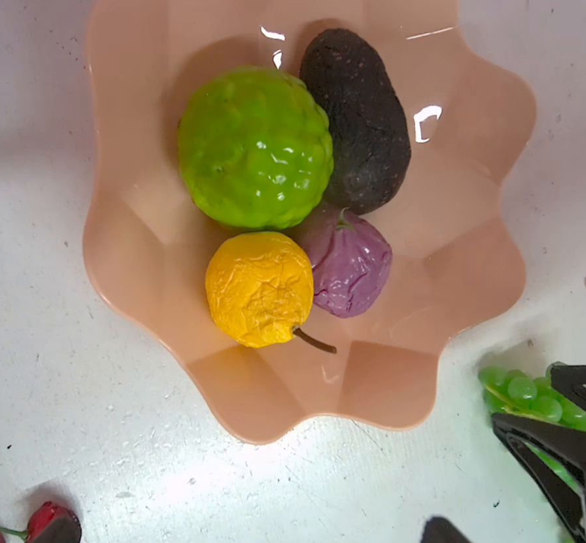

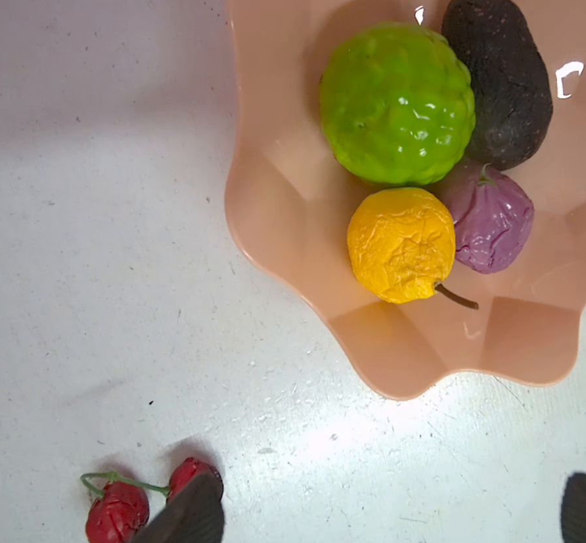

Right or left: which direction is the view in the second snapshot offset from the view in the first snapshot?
Left.
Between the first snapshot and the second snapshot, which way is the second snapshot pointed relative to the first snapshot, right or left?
Left.
